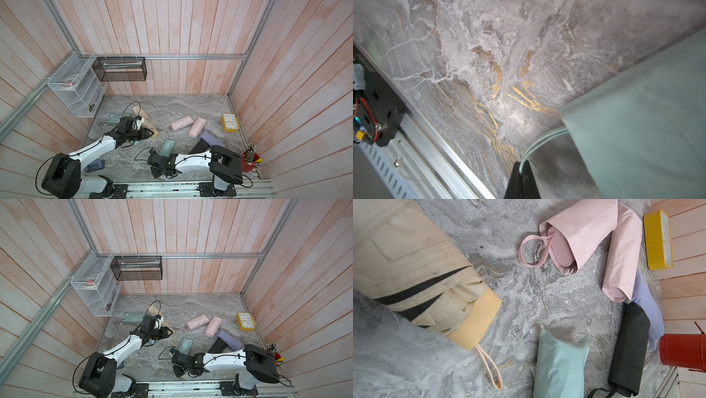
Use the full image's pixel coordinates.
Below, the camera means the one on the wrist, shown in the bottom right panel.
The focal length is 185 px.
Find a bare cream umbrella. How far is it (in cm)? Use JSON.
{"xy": [387, 239], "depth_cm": 10.4}
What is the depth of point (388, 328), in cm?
13.6
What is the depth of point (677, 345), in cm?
51.2
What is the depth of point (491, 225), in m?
0.20
